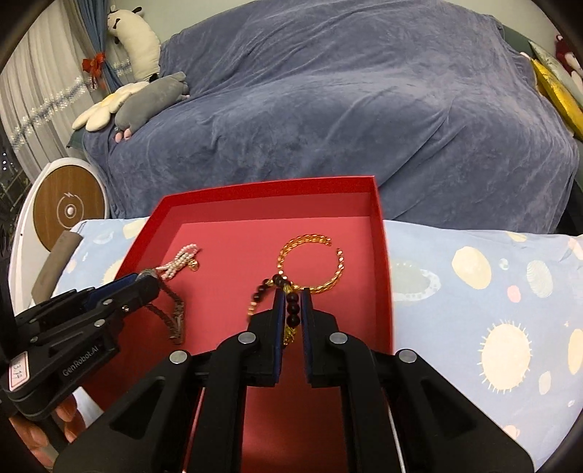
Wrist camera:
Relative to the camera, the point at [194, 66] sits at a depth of 90.8 cm.
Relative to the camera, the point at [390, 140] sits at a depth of 50.4 cm.
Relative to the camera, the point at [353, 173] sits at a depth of 58.3 cm.
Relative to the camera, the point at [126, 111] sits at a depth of 71.6 cm.
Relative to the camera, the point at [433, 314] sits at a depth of 14.4 cm.
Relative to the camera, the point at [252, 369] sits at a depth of 6.4 cm.
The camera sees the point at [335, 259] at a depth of 19.3 cm.
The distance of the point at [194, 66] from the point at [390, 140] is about 114.9 cm.
